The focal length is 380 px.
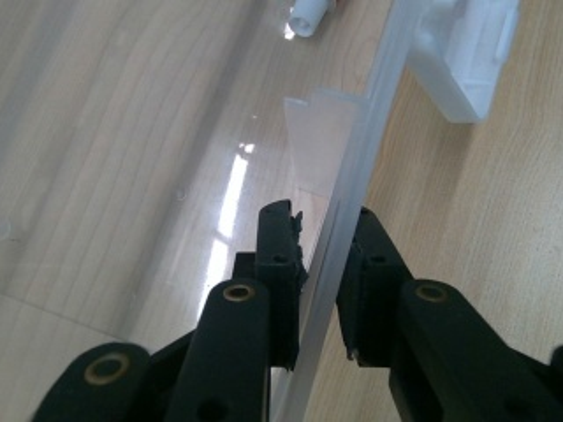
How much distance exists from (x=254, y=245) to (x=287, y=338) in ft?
0.319

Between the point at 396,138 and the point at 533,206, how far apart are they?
68 millimetres

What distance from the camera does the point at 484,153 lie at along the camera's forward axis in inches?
6.98

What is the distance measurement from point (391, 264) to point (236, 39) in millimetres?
158

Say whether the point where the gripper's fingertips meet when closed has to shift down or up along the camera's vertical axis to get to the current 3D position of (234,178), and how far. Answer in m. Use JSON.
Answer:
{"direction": "up", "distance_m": 0.023}

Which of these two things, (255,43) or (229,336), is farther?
(255,43)

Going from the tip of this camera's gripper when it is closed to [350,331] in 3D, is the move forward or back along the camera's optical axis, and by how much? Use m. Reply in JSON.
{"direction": "back", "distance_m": 0.031}

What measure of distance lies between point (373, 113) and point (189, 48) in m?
0.141

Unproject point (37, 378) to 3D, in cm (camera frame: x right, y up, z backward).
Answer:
(-11.1, -7.7, -17.1)

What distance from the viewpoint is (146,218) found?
0.181 meters

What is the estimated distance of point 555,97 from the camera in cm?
17.9

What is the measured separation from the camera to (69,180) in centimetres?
18.6

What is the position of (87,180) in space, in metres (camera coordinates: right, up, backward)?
(-0.096, 0.015, -0.185)

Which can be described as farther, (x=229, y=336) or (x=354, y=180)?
(x=354, y=180)

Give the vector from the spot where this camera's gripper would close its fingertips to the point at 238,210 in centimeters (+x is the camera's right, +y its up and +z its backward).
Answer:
(-2.8, 0.8, -6.5)

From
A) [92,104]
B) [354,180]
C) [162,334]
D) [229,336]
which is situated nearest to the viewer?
[229,336]

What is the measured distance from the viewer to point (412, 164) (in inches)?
7.01

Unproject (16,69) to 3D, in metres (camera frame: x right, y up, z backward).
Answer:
(-0.140, 0.075, -0.197)

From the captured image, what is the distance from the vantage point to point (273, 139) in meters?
0.183

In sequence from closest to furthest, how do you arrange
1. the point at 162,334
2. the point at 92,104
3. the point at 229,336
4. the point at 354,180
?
the point at 229,336, the point at 354,180, the point at 162,334, the point at 92,104

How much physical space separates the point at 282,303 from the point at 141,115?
0.482 ft

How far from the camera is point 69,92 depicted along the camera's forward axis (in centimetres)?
19.3

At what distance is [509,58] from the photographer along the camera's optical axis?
0.602 feet

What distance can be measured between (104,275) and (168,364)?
12.9 cm

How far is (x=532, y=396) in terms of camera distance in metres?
0.049

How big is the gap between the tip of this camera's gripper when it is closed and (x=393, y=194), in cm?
7.8

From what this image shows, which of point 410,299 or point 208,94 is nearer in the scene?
point 410,299
